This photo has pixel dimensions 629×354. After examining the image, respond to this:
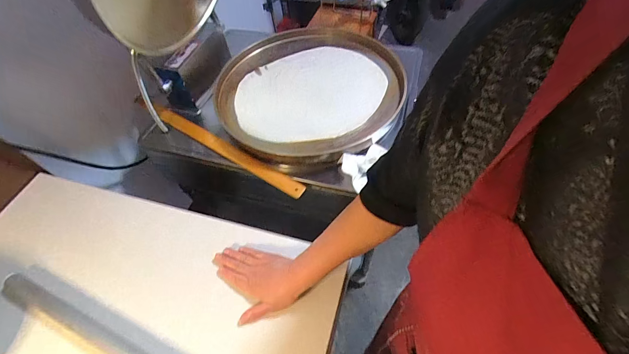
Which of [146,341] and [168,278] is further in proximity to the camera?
[168,278]

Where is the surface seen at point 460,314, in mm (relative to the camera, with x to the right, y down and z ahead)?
(114, 107, 237)

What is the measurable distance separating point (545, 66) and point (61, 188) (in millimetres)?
920

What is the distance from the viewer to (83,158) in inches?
36.36

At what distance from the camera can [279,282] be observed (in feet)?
1.695

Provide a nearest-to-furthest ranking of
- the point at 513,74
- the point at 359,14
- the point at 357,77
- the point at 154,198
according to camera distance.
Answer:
the point at 513,74 → the point at 357,77 → the point at 154,198 → the point at 359,14

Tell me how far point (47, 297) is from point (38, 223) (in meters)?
0.204

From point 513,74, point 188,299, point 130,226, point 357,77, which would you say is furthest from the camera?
point 357,77

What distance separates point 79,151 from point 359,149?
0.832 m

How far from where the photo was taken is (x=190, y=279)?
588 mm

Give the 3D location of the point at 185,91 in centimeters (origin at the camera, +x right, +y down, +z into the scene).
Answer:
(-39.5, -26.3, 92.3)

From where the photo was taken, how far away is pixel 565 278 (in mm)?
163

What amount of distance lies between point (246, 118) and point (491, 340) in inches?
30.72

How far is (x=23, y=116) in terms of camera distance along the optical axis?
776 millimetres

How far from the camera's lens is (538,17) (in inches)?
6.83

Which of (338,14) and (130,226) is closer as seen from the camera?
(130,226)

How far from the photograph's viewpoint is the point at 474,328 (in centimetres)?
22.6

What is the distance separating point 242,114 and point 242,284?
492mm

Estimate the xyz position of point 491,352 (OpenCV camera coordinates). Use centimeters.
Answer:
(12.5, 12.5, 21.4)

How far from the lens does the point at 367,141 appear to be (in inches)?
31.63

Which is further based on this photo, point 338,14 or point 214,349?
point 338,14

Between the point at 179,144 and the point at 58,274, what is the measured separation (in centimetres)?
42.7

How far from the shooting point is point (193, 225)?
643mm
